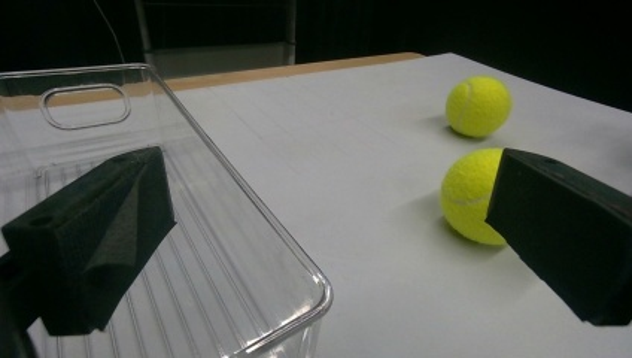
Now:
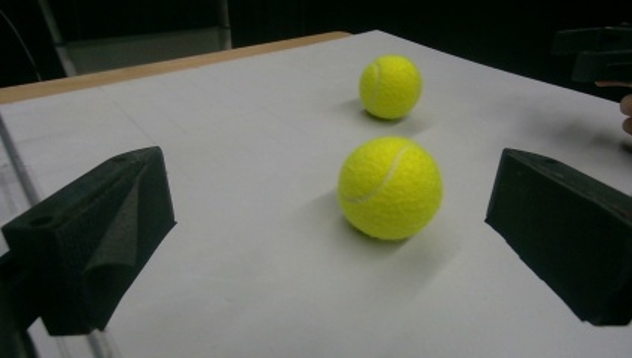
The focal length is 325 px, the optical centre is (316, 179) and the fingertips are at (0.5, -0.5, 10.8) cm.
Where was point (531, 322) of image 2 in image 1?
out of view
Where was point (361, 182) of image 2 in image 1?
[472, 186]
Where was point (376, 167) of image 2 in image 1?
[488, 174]
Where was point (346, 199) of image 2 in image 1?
[453, 201]
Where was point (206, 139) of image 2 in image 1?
[306, 140]
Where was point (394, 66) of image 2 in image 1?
[486, 86]
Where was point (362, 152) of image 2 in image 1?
[473, 160]
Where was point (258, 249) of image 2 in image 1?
[364, 239]
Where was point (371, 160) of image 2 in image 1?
[484, 167]
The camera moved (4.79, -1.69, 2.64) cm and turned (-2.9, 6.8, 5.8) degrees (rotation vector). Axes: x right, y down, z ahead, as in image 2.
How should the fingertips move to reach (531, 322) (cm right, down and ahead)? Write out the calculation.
In image 1: out of view, so can't triangulate
Estimated depth ≈ 18.0 cm
Right of the camera ≈ 12.1 cm
Down from the camera ≈ 8.1 cm
From the fingertips = (right, down, depth) - fingertips = (12.1, 8.1, 18.0) - (0.5, -0.5, 10.8) = (11.6, 8.6, 7.2) cm
If I closed now, would that point be between the fingertips? no
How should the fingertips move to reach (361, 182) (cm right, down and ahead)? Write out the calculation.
In image 1: (472, 186)
Lens distortion: small
Without the rotation = (472, 186) rotated by (2.9, -6.8, -5.8) degrees = (426, 156)
Shift in x = 426 - 361 = 65 px
Pixels from centre = 426 - 316 = 110 px
Depth = (focal length * move right - pixels from centre * move ahead) / shift = (325 * 4.79 - 110 * 2.64) / 65 = (1556.75 - 290.4) / 65 = 1266.35 / 65 = 19.5 cm
Right of the camera = (x - centre x) * depth / focal length = (361 - 316) * 19.5 / 325 = 2.7 cm
Down from the camera = (y - centre y) * depth / focal length = (182 - 179) * 19.5 / 325 = 0.2 cm
From the fingertips = (right, down, depth) - fingertips = (2.7, 0.2, 19.5) - (0.5, -0.5, 10.8) = (2.2, 0.7, 8.7) cm
If I closed now, would that point be between the fingertips? no
